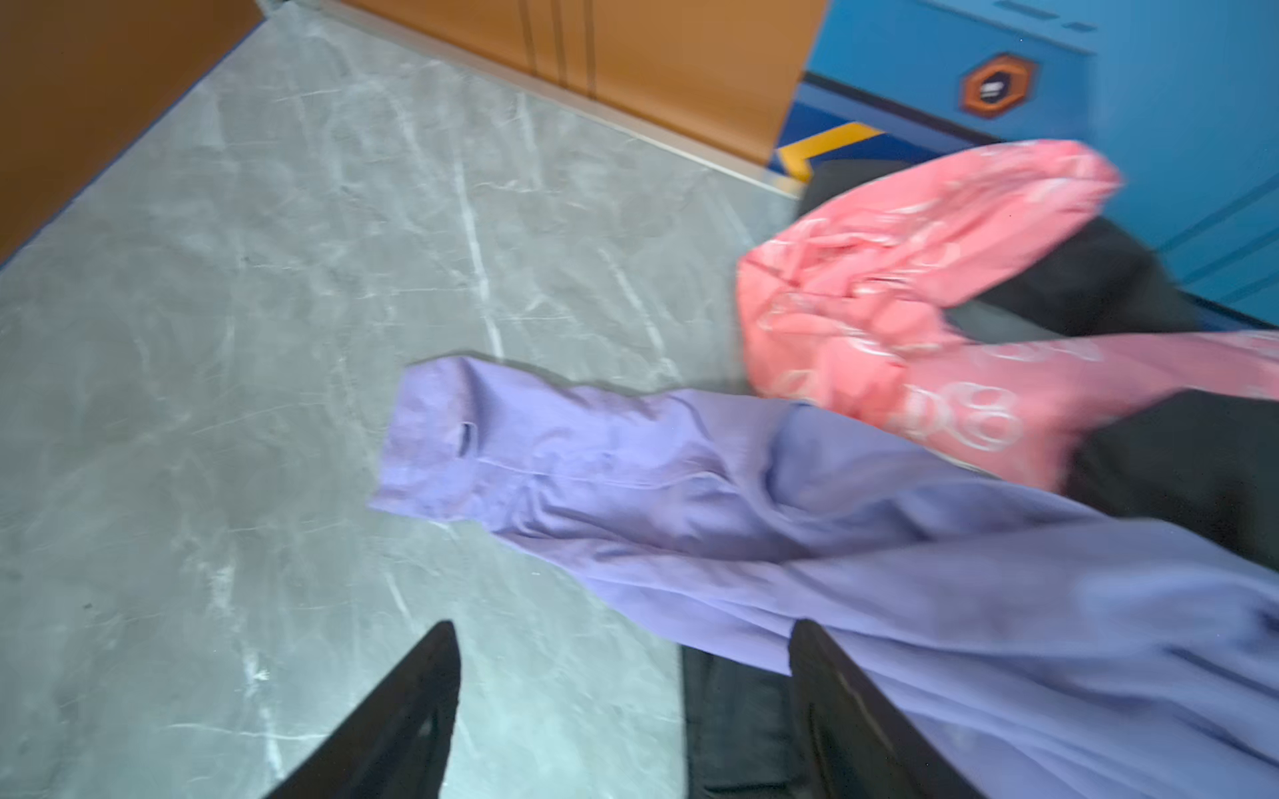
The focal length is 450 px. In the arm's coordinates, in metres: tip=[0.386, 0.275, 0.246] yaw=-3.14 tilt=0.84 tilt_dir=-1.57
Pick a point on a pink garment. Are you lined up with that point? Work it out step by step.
Pink garment: at (846, 289)
Where the gripper would land if lowered vertically: (621, 598)
Offset right in the image ≈ 0.177 m
Offset up in the image ≈ 0.208 m
Image right, in the arm's axes = (cos(yaw), sin(yaw)) = (cos(-3.14), sin(-3.14)) = (-1.000, -0.002)
Image up, in the arm's axes = (-sin(yaw), cos(yaw)) = (0.002, -1.000)
Move = offset right × image right + offset up × image up = 0.177 × (-1.000, -0.002) + 0.208 × (0.002, -1.000) = (-0.177, -0.208) m
Goal = tip + move = (0.386, 0.275) + (-0.177, -0.208) = (0.209, 0.067) m
Length of the move = √((-0.177)² + (-0.208)²) = 0.273 m
Lined up (within 0.02 m)? 0.273 ≥ 0.02, so no
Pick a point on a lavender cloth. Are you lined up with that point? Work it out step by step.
Lavender cloth: at (1068, 639)
Where the gripper would land if lowered vertically: (621, 598)
Offset right in the image ≈ 0.175 m
Offset up in the image ≈ -0.010 m
Image right, in the arm's axes = (cos(yaw), sin(yaw)) = (cos(-3.14), sin(-3.14)) = (-1.000, -0.002)
Image up, in the arm's axes = (-sin(yaw), cos(yaw)) = (0.002, -1.000)
Move = offset right × image right + offset up × image up = 0.175 × (-1.000, -0.002) + (-0.010) × (0.002, -1.000) = (-0.175, 0.010) m
Goal = tip + move = (0.386, 0.275) + (-0.175, 0.010) = (0.211, 0.285) m
Length of the move = √((-0.175)² + 0.010²) = 0.175 m
Lined up (within 0.02 m)? 0.175 ≥ 0.02, so no
